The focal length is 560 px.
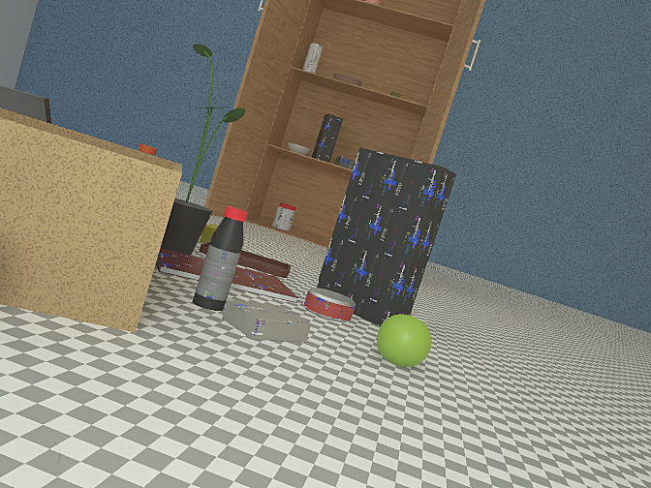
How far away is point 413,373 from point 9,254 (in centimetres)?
49.5

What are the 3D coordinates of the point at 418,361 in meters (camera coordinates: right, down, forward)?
(0.124, 0.158, 0.746)

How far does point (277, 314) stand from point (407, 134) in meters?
1.752

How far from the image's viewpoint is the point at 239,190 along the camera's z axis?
2.181m

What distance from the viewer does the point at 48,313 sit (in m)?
0.557

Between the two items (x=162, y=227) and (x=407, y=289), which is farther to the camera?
(x=407, y=289)

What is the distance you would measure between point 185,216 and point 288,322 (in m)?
0.448

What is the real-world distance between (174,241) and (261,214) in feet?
4.567

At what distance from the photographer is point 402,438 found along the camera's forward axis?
20.27 inches

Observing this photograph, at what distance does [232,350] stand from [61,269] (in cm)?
19.1

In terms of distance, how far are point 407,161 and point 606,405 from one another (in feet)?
1.770

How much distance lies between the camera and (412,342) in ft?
2.403

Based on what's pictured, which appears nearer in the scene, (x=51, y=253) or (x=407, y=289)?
(x=51, y=253)

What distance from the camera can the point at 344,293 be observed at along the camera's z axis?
3.450 feet

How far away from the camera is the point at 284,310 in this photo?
2.512 feet

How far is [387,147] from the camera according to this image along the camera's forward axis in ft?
7.743

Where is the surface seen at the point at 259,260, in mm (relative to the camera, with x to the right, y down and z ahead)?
(-154, 39, 1305)

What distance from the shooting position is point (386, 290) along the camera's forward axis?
995 mm

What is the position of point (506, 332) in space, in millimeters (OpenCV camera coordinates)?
(463, 227, 1416)

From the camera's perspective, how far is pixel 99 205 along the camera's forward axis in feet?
1.814
